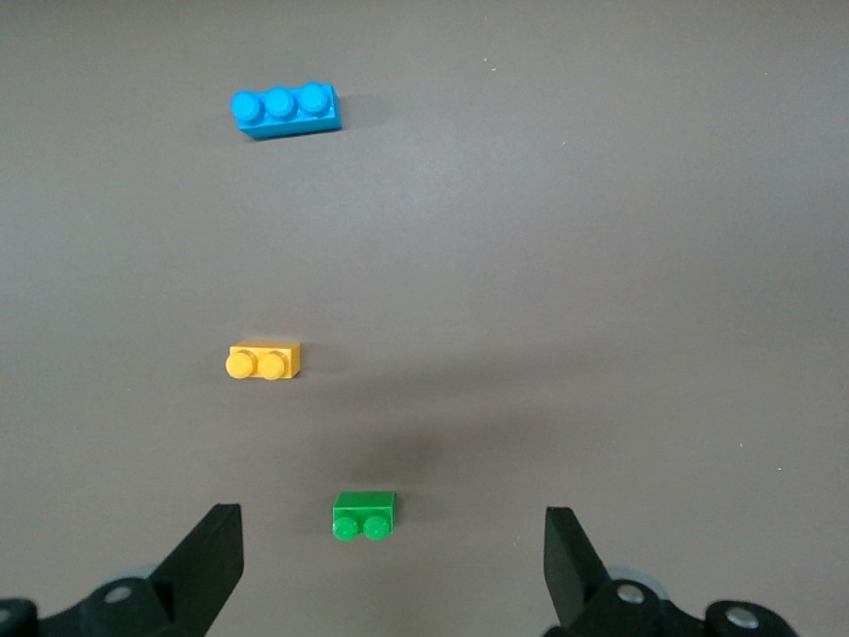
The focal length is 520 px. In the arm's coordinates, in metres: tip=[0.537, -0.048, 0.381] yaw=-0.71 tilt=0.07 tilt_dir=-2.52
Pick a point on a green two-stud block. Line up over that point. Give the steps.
Green two-stud block: pixel (361, 511)
Where the gripper would land: (424, 326)
Error right in the image ≈ -0.070 m
Error up in the image ≈ -0.188 m
Image right, in the arm's axes = (cos(yaw), sin(yaw)) = (cos(-0.71), sin(-0.71)) = (0.758, -0.652)
Image up, in the arm's axes = (-sin(yaw), cos(yaw)) = (0.652, 0.758)
Move = error right × image right + error up × image up = -0.070 × (0.758, -0.652) + (-0.188) × (0.652, 0.758) = (-0.176, -0.097) m
New position = tip + move = (0.537, -0.048) + (-0.176, -0.097) = (0.361, -0.145) m
Length of the move = √((-0.176)² + (-0.097)²) = 0.201 m
Lined up before moving (within 0.02 m)? 0.201 ≥ 0.02, so no
